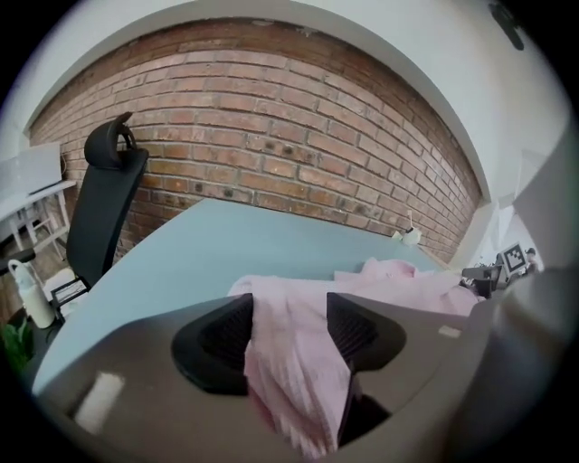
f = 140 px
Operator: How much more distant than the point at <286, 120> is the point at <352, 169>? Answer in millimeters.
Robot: 88 mm.
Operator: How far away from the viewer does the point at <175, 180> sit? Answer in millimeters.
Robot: 389 mm.
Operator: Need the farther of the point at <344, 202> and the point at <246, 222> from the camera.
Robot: The point at <344, 202>.
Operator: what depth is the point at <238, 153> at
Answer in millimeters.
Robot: 386 mm.
